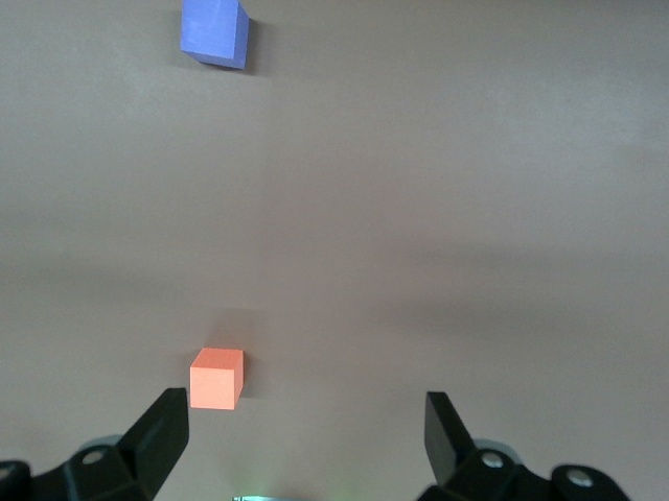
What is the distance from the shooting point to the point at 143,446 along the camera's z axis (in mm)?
115

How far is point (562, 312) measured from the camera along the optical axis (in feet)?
1.945

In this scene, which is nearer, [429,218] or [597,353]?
[429,218]

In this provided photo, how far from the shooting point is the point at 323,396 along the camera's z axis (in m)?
0.620

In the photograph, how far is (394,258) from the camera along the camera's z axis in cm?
56.9

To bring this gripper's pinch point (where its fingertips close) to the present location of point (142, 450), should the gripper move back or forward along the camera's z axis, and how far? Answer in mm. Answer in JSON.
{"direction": "back", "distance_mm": 49}

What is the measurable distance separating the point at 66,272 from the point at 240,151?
0.305 m

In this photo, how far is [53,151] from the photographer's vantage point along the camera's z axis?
0.525 metres

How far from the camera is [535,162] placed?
21.23 inches

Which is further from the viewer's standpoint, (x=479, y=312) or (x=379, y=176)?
(x=479, y=312)

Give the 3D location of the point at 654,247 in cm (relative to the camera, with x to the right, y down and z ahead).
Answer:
(45.3, -0.6, 57.1)

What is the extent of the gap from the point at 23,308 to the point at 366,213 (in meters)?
0.511

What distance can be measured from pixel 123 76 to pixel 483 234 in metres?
0.515

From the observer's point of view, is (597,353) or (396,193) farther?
(597,353)

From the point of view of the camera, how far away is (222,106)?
51.5 centimetres

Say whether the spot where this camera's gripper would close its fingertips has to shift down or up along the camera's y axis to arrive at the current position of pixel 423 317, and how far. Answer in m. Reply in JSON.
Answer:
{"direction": "down", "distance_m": 0.036}

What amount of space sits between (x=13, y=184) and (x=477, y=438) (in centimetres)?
77.1

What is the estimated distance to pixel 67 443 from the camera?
2.080 ft

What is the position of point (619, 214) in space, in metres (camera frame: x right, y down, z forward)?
(0.393, -0.053, 0.558)

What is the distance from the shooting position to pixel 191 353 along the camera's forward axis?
60.0 cm

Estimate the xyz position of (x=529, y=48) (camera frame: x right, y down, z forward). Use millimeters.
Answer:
(242, -257, 505)

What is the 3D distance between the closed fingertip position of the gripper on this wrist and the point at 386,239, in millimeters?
413

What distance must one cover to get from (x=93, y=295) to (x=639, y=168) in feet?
2.559

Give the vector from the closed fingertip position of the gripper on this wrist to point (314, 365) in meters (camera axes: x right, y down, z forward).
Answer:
(-0.024, 0.111, 0.444)

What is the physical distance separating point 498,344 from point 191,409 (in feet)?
1.570
